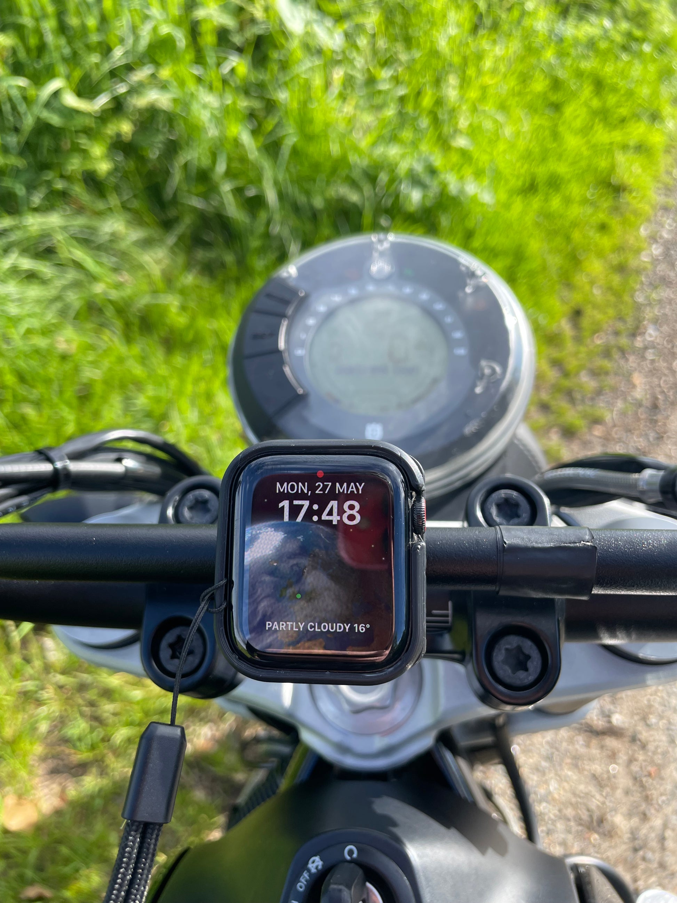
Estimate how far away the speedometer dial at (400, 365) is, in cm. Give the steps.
Endpoints: (229, 365), (533, 365)
True span ≈ 12.5 cm
Apparent span = 533 − 229 = 304 px
Focal length ≈ 610 px
Distance from the camera = focal length × true span / apparent span = 610 × 12.5 / 304 = 25.1 cm
